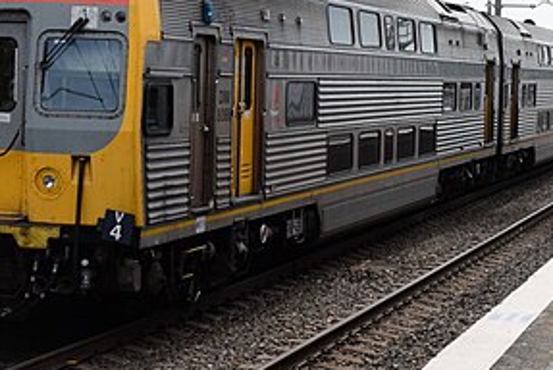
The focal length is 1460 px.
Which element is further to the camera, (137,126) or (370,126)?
(370,126)

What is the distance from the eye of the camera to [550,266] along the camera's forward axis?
50.6 feet

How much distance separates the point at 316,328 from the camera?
13.0 m

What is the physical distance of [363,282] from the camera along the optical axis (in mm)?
15859

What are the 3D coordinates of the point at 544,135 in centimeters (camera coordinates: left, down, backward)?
(-566, -105, -3109)

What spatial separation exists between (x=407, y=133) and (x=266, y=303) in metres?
5.78

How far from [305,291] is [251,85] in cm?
264

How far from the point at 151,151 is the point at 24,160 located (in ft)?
3.30

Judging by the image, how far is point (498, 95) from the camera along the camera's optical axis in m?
25.9

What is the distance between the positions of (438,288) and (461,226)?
5.99 metres

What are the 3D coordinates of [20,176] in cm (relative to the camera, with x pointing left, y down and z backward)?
(200, -7, -1134)

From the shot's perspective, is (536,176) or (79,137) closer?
(79,137)

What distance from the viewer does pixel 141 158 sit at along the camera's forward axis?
11.1m

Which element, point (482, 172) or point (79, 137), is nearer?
point (79, 137)

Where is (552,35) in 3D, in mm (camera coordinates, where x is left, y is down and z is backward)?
(-6269, -3404, -33322)

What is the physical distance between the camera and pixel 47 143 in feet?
36.8

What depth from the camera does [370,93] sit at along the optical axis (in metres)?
17.5

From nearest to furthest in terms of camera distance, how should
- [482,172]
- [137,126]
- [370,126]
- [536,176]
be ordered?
[137,126]
[370,126]
[482,172]
[536,176]

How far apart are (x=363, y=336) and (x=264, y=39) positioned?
9.65 feet

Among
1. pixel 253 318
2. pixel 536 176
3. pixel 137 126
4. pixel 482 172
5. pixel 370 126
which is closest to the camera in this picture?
pixel 137 126

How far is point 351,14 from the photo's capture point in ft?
54.6

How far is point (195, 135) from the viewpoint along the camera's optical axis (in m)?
12.1

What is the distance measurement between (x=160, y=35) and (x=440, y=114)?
35.0ft
